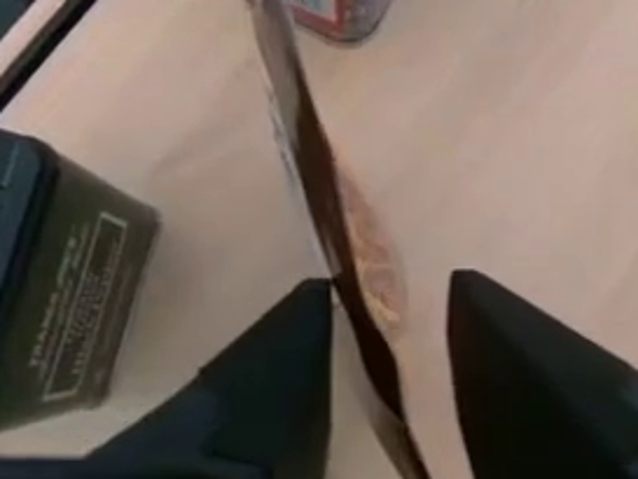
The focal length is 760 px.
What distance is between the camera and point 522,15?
0.22 m

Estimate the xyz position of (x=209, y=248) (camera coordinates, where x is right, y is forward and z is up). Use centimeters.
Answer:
(-3.1, 21.7, -0.2)

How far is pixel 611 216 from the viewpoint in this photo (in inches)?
8.42

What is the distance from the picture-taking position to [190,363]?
0.21 metres

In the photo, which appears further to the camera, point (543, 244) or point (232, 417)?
point (543, 244)

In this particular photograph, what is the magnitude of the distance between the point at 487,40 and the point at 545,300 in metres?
0.08

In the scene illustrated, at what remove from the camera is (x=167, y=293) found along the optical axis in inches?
8.50

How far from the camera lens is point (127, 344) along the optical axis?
0.21 m

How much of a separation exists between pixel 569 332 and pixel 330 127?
0.469 feet

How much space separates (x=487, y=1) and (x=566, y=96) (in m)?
0.04

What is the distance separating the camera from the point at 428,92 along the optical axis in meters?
0.22

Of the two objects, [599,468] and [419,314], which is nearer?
[599,468]

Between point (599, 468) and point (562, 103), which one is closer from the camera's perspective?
point (599, 468)

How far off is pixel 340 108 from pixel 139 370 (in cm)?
9.3

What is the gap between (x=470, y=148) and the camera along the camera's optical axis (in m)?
0.22

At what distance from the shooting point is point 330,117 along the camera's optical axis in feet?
0.72

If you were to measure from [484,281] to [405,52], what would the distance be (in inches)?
5.19

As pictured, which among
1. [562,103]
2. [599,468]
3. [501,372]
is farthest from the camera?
[562,103]

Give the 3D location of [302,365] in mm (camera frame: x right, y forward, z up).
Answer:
(-2, 77, -12)

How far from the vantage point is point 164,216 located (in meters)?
0.22

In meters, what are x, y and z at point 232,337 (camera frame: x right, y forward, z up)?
(-0.024, 0.214, -0.027)

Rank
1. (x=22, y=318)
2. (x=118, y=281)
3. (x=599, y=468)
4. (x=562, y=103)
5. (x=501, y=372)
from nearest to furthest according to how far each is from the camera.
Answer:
(x=599, y=468)
(x=501, y=372)
(x=22, y=318)
(x=118, y=281)
(x=562, y=103)

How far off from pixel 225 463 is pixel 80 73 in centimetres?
18.9
